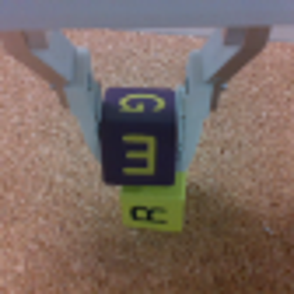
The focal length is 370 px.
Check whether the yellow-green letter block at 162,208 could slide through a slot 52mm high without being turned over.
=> yes
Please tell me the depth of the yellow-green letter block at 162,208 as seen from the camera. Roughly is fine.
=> 197mm
